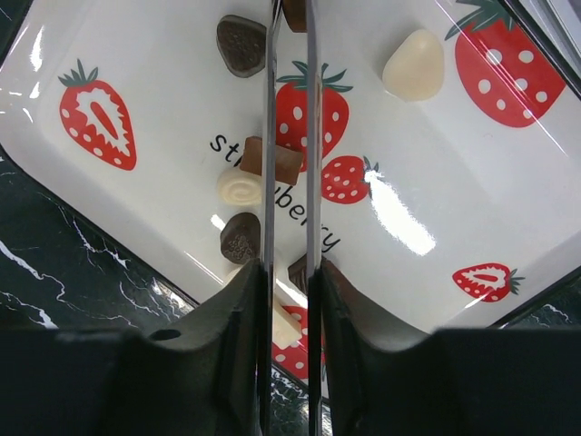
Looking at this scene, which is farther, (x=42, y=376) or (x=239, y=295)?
(x=239, y=295)

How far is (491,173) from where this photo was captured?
0.715ft

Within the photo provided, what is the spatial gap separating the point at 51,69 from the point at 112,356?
248mm

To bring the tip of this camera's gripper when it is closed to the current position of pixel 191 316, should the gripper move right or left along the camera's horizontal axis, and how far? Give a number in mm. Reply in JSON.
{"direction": "left", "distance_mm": 24}

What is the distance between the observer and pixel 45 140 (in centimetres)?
22.9

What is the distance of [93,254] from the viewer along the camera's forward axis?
0.271 metres

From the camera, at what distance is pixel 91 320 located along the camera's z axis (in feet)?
0.973

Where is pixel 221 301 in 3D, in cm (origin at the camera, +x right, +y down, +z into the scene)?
(-2.0, 2.2, 9.9)

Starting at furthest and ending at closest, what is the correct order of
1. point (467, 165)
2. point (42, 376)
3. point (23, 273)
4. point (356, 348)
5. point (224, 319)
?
point (23, 273) → point (467, 165) → point (224, 319) → point (356, 348) → point (42, 376)

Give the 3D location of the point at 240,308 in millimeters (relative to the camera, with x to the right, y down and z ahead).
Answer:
(-14, 23, 93)

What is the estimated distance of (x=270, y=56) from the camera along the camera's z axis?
19.5 cm

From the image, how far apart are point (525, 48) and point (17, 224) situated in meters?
0.354

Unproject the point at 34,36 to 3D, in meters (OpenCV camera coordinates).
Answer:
(-0.151, -0.108, 0.205)

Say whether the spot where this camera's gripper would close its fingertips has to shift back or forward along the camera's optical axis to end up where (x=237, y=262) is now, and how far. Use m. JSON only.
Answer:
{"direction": "forward", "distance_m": 0.094}

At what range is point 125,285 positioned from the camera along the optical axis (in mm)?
280

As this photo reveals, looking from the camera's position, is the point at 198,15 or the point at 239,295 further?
the point at 198,15

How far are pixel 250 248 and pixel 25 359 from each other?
0.208 m

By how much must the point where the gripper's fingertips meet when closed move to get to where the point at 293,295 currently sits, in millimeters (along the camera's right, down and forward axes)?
(1, 35, 114)

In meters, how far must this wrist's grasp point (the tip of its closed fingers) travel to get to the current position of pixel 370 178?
0.104

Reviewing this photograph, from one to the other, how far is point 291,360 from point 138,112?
20.9cm

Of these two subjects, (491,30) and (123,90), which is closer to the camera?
(491,30)

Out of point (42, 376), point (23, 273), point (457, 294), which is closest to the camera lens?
point (42, 376)

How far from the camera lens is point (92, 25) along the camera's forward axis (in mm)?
206

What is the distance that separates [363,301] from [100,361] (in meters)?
0.076

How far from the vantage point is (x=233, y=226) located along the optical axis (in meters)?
0.241

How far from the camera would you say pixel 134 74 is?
0.215 m

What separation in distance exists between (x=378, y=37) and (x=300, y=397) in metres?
0.283
